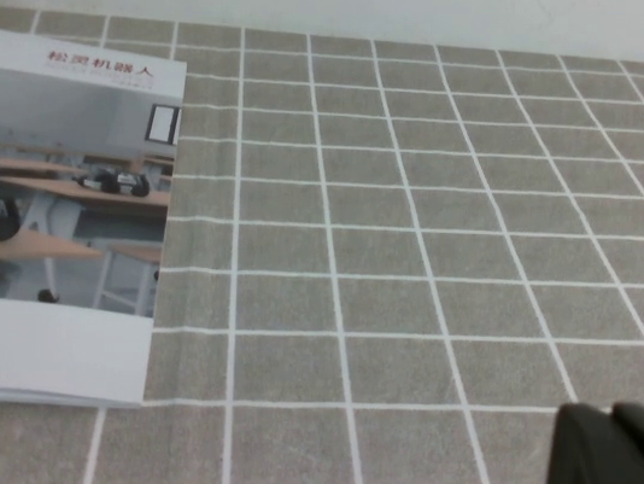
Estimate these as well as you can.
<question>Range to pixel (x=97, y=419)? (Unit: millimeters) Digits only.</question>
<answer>280</answer>
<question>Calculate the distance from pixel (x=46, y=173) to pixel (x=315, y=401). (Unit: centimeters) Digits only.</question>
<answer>19.1</answer>
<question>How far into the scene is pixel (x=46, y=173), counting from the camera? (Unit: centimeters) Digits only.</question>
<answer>38.2</answer>
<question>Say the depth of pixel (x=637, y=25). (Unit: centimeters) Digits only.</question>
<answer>58.7</answer>
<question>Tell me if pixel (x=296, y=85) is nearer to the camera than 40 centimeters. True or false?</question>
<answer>False</answer>
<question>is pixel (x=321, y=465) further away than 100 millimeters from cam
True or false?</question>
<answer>True</answer>
